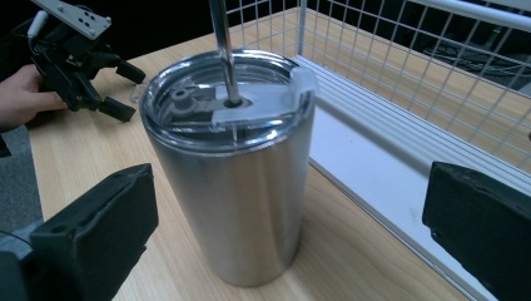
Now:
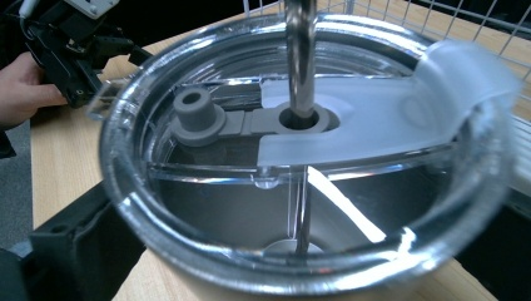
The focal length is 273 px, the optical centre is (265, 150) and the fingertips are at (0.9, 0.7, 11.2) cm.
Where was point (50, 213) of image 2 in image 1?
[55, 196]
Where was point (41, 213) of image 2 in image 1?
[47, 197]
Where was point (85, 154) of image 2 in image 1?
[81, 150]
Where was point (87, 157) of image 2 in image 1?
[82, 152]
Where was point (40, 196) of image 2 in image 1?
[44, 183]
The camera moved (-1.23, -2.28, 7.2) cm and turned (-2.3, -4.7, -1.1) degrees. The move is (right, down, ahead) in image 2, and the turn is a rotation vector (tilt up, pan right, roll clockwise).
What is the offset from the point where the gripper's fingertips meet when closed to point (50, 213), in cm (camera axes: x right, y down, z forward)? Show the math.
Match in image 1: (55, 196)
Lens distortion: small
With the camera's turn undone = (55, 196) rotated by (2.3, 4.7, 1.1) degrees = (89, 179)
Shift in x = 89 - 50 = 39 px
Pixels from centre = 89 - 265 = -176 px
Depth = (focal length * move right - pixels from centre * move ahead) / shift = (273 * (-1.23) - (-176) * 7.2) / 39 = (-335.79 - (-1267.2)) / 39 = 931.41 / 39 = 23.9 cm
Right of the camera ≈ -19.0 cm
Down from the camera ≈ 5.6 cm
Offset = (right, down, depth) - fingertips = (-19.0, 5.6, 23.9) - (0.9, 0.7, 11.2) = (-19.9, 4.9, 12.7) cm
Between the fingers? no
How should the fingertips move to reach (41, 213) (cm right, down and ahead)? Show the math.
Match in image 1: (47, 197)
Lens distortion: small
With the camera's turn undone = (47, 197) rotated by (2.3, 4.7, 1.1) degrees = (82, 180)
Shift in x = 82 - 41 = 41 px
Pixels from centre = 82 - 265 = -183 px
Depth = (focal length * move right - pixels from centre * move ahead) / shift = (273 * (-1.23) - (-183) * 7.2) / 41 = (-335.79 - (-1317.6)) / 41 = 981.81 / 41 = 23.9 cm
Right of the camera ≈ -19.7 cm
Down from the camera ≈ 5.7 cm
Offset = (right, down, depth) - fingertips = (-19.7, 5.7, 23.9) - (0.9, 0.7, 11.2) = (-20.6, 5.0, 12.7) cm
Between the fingers? no
